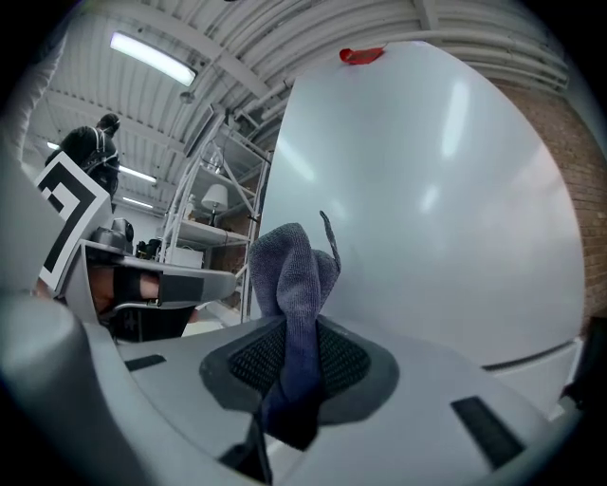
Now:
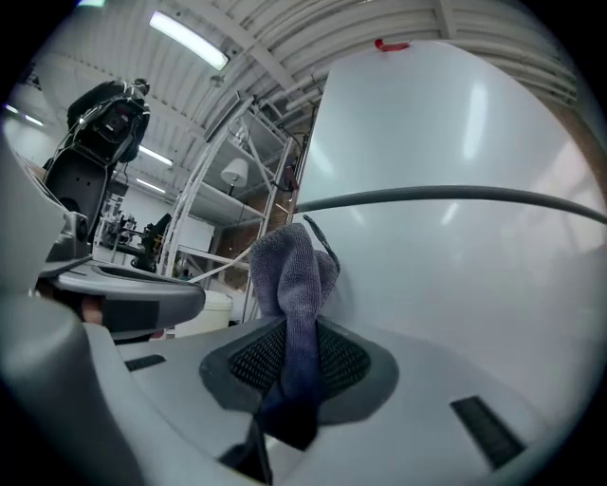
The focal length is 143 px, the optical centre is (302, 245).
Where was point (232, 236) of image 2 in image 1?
[222, 256]
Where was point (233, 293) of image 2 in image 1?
[228, 314]
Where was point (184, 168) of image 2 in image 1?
[169, 182]
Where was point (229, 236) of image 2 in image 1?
[218, 256]
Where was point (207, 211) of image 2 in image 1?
[194, 236]
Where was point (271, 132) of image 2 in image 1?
[246, 147]
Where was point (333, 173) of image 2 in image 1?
hidden
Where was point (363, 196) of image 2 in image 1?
hidden
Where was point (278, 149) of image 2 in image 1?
[256, 164]
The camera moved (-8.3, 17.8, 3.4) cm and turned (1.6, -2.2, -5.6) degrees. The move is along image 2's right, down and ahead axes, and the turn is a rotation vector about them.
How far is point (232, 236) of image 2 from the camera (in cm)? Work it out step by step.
Same point in image 1: (222, 256)
Lens distortion: too large to triangulate
Estimated depth ≈ 160.4 cm
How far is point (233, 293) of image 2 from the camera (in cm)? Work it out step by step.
Same point in image 1: (228, 314)
Lens distortion: too large to triangulate
Estimated depth ≈ 123.0 cm
